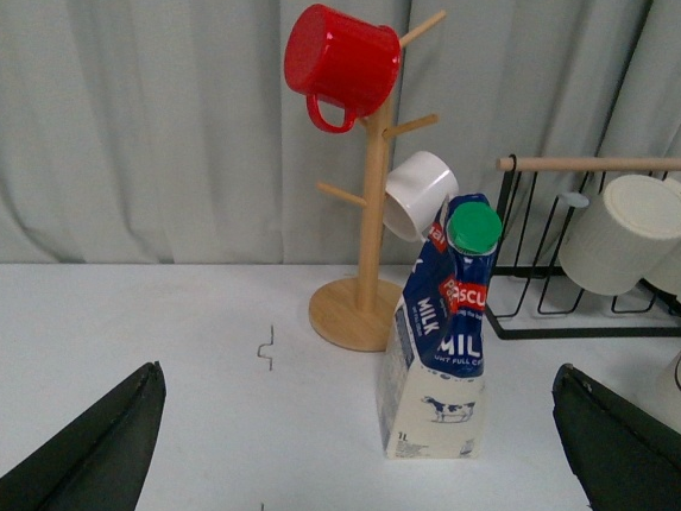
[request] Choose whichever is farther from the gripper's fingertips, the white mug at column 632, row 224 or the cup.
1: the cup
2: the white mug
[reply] 2
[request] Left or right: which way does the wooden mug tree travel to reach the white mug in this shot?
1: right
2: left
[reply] 1
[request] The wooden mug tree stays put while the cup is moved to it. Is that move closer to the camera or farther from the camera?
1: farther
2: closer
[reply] 1
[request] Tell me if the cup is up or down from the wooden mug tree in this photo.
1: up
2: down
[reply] 1
